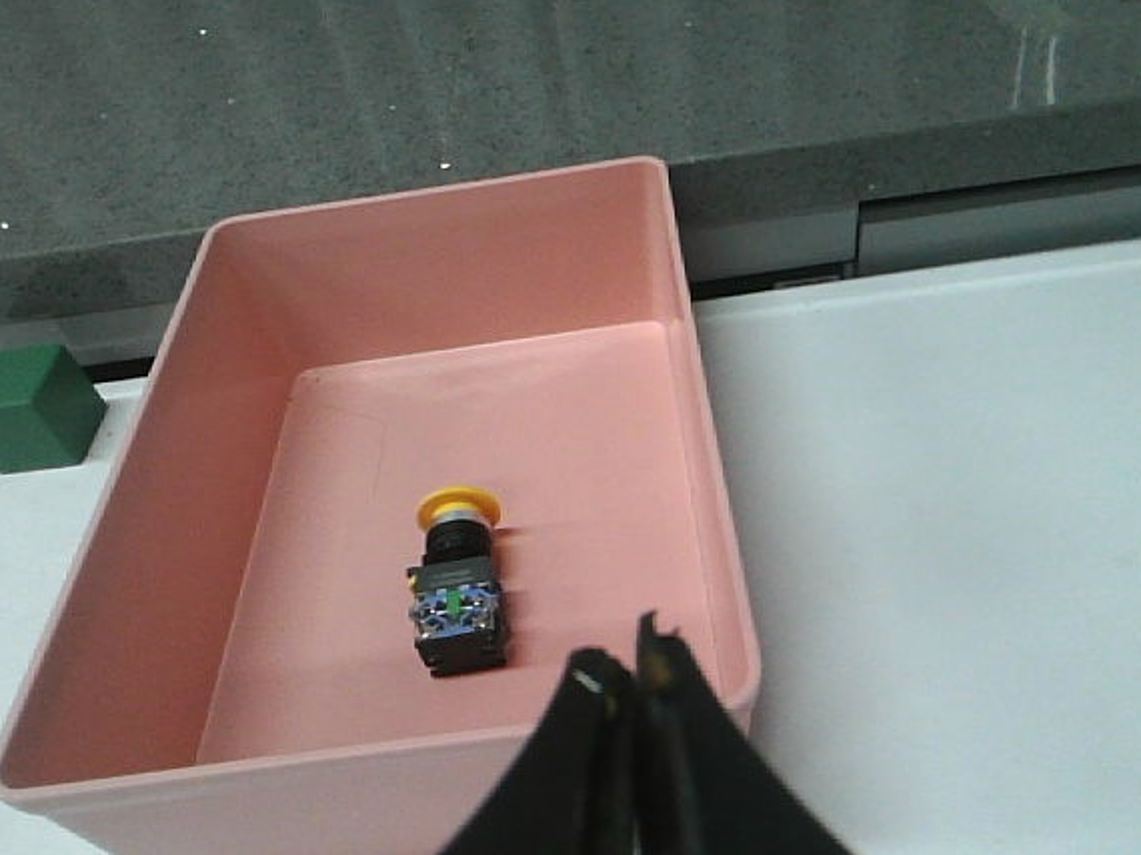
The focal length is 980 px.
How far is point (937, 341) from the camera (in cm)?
53.2
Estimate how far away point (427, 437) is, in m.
0.525
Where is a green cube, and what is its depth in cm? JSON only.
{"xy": [41, 403], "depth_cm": 52.4}
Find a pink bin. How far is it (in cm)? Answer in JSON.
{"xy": [231, 717], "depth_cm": 41.9}
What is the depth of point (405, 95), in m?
0.610
